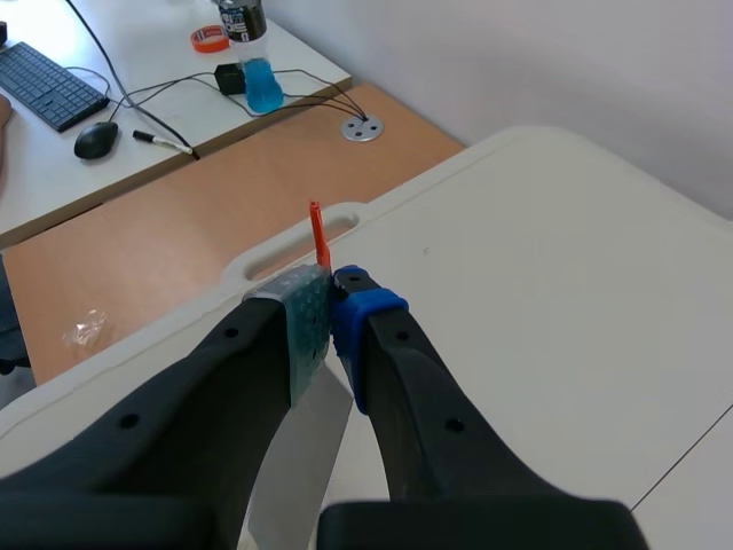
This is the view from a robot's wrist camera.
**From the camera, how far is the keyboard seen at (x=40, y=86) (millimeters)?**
930 millimeters

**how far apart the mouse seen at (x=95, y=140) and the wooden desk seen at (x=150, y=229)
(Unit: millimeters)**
249 millimeters

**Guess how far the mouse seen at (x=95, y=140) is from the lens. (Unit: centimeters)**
78.7 centimeters

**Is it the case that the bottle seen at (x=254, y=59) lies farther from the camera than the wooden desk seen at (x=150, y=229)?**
yes

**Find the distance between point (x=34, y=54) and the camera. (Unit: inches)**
39.8 inches

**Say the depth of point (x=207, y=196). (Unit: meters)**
0.724 meters

